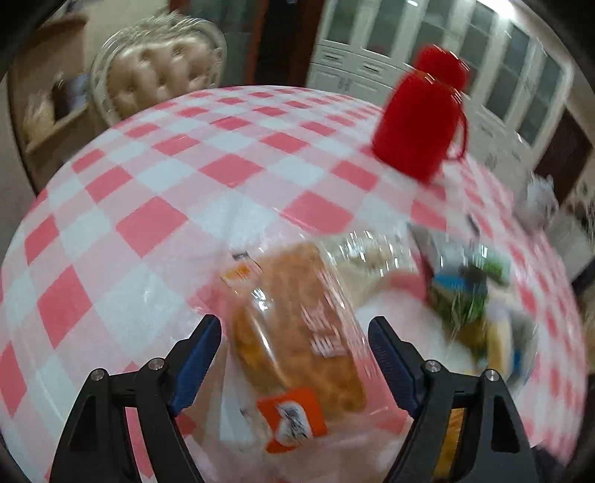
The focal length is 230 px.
Q1. What is the direct line distance between the orange label at <315, 411> and point <410, 204>? Use inches. Round it. Just the number.
A1. 10

Q2. Could you tell me how far apart point <434, 164> and point <281, 381> really are? Use inches. Round it. Just the number.
A2. 15

Q3. Could you estimate how far the orange label at <315, 411> is from the camera? Use inches. Round it. Just the number.
A3. 3

Q4. Point <326, 221> vs point <231, 156>: is the first one nearer the camera? (Y/N)
A4. Y

Q5. For point <305, 294> and point <434, 164>, which is farther from the camera?
A5. point <434, 164>

Q6. Which lies at the greater depth: point <281, 381> or point <144, 272>?
A6. point <144, 272>

